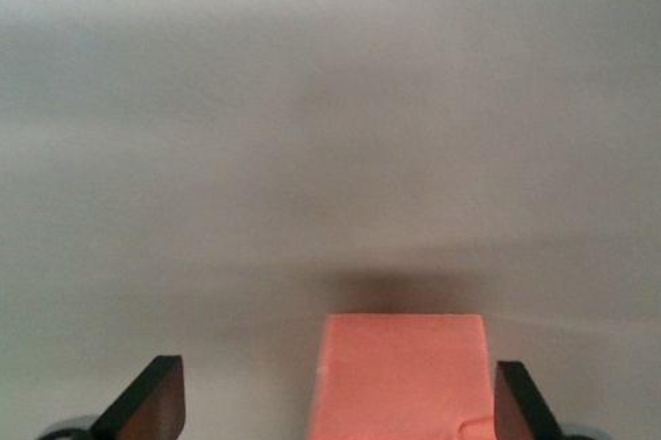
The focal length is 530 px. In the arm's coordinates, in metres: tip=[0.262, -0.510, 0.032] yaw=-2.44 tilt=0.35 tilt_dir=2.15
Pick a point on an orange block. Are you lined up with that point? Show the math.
Orange block: pixel (400, 406)
Where the gripper would land: (352, 297)
Error right in the picture ~ 0.019 m
Error up in the picture ~ -0.009 m
Picture right, in the arm's axes = (cos(yaw), sin(yaw)) = (cos(-2.44), sin(-2.44)) = (-0.764, -0.645)
Picture up, in the arm's axes = (-sin(yaw), cos(yaw)) = (0.645, -0.764)
Move = error right * picture right + error up * picture up = 0.019 * (-0.764, -0.645) + (-0.009) * (0.645, -0.764) = (-0.020, -0.005) m
New position = tip + move = (0.262, -0.510) + (-0.020, -0.005) = (0.242, -0.515) m
Distance to move = sqrt((-0.020)**2 + (-0.005)**2) = 0.021 m
Lined up (within 0.02 m)? 0.021 >= 0.02, so no
